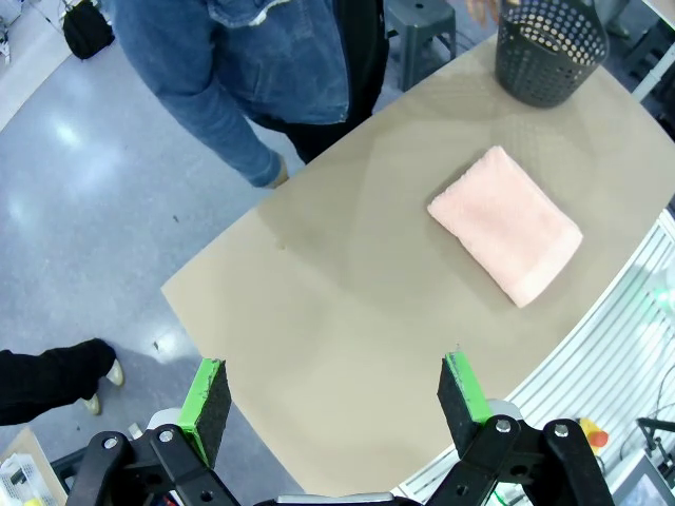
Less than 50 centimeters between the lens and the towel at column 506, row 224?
No
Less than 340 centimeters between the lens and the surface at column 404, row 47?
Yes
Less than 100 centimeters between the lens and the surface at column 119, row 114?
No
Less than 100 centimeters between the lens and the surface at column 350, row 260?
Yes
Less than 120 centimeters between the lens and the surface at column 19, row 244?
No
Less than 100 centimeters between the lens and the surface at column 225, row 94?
Yes
